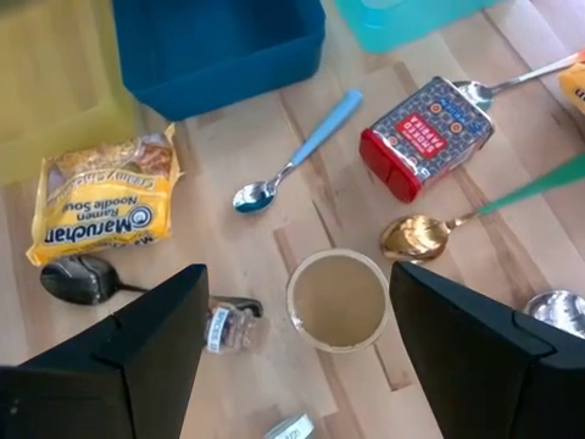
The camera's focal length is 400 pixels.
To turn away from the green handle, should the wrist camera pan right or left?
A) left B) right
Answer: A)
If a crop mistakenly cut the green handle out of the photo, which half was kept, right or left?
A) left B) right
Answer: A)
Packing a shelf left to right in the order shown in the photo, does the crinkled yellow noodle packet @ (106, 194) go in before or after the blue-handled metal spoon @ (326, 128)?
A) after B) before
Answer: B)
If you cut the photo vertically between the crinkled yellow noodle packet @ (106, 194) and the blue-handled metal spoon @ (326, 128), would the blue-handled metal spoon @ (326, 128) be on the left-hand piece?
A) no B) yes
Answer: A)
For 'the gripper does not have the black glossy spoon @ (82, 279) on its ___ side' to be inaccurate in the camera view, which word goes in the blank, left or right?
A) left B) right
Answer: A)
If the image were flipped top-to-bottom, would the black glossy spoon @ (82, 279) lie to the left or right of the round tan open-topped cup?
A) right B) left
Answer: B)
